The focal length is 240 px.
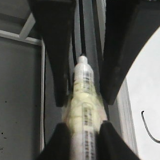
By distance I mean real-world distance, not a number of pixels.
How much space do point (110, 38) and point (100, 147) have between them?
0.271 ft

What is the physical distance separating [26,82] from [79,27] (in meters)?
0.673

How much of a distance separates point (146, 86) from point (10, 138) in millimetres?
844

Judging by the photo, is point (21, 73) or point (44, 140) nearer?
point (44, 140)

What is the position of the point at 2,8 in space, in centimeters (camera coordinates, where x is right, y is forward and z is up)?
(-37.5, 116.8, 34.5)

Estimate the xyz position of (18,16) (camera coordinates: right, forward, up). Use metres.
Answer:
(-0.309, 1.211, 0.319)

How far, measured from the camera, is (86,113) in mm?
121

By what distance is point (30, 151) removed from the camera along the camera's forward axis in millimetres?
1071

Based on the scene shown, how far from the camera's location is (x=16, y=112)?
1.124m

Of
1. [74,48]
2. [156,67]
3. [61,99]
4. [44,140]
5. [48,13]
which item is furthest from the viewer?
[44,140]

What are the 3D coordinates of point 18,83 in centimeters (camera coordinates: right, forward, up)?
(-30.0, 118.9, -1.8)

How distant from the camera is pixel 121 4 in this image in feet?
0.480

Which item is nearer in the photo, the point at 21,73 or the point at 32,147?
the point at 32,147

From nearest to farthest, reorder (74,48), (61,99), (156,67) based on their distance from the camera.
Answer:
(61,99), (156,67), (74,48)

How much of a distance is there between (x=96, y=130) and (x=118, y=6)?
81 mm

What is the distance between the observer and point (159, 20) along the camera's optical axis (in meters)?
0.133

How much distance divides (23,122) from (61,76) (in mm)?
1027

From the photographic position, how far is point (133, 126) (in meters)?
0.348

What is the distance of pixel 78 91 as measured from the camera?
137 millimetres

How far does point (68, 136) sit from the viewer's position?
10.0 cm

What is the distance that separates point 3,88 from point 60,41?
1.078 metres

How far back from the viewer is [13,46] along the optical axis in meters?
1.262
